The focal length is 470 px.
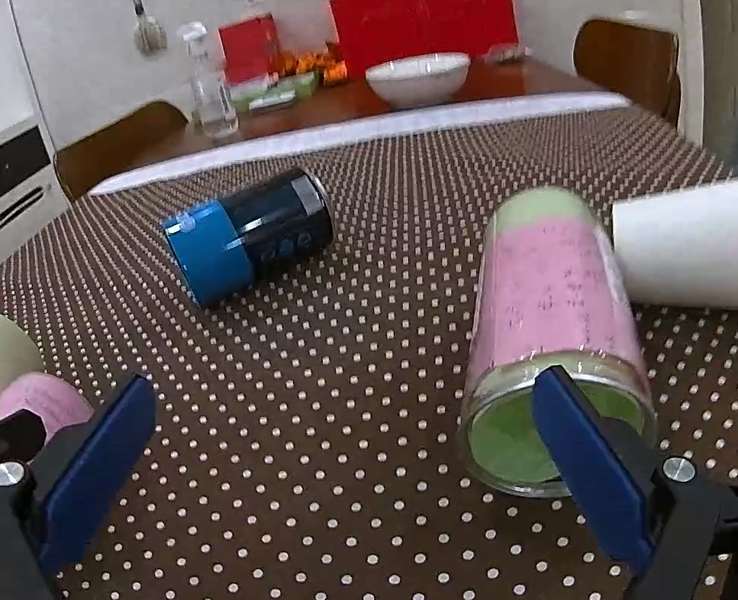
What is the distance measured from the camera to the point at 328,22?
1088 millimetres

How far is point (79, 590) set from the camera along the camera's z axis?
0.148 meters

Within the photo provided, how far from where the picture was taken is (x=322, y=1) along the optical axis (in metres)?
1.057

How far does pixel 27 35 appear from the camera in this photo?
107.8cm

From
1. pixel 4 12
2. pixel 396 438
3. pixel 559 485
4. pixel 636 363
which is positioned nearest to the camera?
pixel 636 363

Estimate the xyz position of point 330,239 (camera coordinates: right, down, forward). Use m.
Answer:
(-0.028, -0.044, 0.338)

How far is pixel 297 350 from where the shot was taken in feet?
0.878

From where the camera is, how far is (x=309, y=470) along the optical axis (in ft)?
0.647

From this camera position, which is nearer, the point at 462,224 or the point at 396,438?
the point at 396,438

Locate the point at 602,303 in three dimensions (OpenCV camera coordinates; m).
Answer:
(0.084, 0.003, 0.155)

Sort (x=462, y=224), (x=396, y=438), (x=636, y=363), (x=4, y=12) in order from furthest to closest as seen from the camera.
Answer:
(x=4, y=12) > (x=462, y=224) > (x=396, y=438) > (x=636, y=363)

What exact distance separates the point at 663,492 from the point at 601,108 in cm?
57.8

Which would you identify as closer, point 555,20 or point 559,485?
point 559,485

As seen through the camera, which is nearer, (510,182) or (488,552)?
(488,552)

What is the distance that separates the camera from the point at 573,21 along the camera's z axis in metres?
1.038

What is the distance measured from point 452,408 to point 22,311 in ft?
1.331

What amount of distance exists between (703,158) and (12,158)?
66.39 inches

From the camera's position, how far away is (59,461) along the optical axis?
0.073 metres

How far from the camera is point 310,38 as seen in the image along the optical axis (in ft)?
3.665

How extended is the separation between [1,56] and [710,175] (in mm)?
1895

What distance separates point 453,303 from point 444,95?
49.9cm

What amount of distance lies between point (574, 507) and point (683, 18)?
1489mm

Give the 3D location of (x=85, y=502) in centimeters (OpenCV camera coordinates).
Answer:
(-5.4, 4.2, 7.4)
